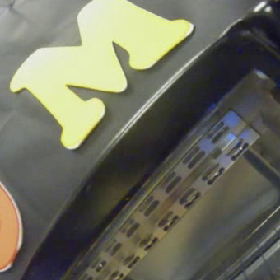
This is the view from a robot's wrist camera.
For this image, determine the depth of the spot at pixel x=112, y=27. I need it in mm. 541 mm
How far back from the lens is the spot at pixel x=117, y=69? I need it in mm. 518 mm
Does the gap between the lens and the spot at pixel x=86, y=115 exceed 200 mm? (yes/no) yes
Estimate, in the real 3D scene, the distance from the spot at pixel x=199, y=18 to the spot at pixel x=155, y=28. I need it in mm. 91 mm
